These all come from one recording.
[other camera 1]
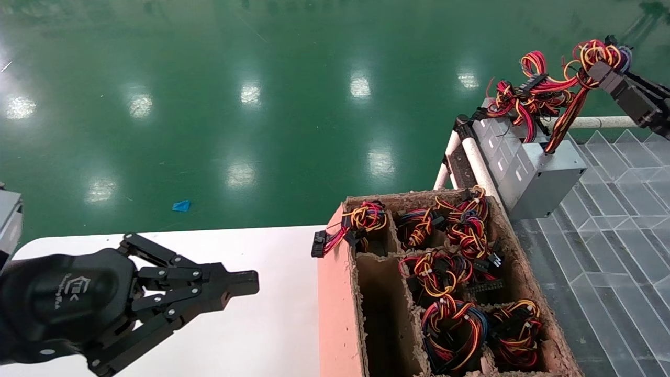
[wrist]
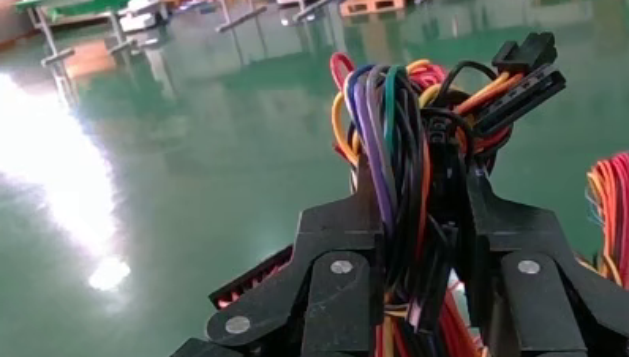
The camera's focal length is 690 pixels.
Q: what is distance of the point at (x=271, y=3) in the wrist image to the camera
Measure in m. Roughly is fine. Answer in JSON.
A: {"answer_m": 8.7}
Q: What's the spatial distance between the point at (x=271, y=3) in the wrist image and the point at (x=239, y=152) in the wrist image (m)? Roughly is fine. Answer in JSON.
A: {"answer_m": 5.2}
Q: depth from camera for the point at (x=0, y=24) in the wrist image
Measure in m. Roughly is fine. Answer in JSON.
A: {"answer_m": 9.7}
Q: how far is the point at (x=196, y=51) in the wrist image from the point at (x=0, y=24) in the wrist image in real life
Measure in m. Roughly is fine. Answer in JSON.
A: {"answer_m": 4.3}
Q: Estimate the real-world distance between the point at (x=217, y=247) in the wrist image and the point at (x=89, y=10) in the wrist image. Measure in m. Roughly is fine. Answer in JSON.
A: {"answer_m": 6.9}
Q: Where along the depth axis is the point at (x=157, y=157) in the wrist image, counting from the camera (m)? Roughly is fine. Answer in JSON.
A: {"answer_m": 4.1}
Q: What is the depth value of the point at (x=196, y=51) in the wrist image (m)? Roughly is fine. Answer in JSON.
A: {"answer_m": 6.8}
